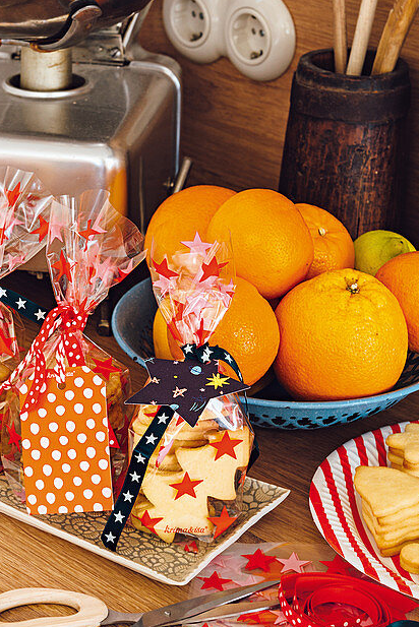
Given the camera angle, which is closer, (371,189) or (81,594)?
(81,594)

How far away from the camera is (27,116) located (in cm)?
87

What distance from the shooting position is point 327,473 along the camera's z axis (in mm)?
713

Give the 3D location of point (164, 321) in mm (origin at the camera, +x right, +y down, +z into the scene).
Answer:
(-34, 6, 718)

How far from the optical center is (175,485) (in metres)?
0.61

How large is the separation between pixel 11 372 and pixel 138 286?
0.19 m

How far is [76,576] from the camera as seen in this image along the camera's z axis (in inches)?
24.3

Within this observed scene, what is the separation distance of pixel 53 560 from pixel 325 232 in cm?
37

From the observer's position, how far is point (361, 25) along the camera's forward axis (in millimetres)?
912

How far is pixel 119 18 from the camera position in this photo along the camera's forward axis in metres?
0.85

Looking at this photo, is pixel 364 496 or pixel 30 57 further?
pixel 30 57

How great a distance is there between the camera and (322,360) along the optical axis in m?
0.72

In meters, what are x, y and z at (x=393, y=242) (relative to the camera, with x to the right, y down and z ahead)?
(0.16, -0.06, 0.88)

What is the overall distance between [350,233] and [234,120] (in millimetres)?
273

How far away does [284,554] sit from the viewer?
644mm

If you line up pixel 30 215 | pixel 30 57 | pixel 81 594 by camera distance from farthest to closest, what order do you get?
pixel 30 57 → pixel 30 215 → pixel 81 594

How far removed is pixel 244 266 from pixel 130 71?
34cm

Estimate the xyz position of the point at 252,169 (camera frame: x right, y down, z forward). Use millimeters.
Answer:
(51, -170, 1157)

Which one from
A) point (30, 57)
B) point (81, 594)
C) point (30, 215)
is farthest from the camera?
point (30, 57)

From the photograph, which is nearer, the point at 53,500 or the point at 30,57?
the point at 53,500

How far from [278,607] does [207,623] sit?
0.04 metres

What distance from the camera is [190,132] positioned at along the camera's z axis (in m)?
1.20

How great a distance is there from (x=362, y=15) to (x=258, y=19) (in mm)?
191
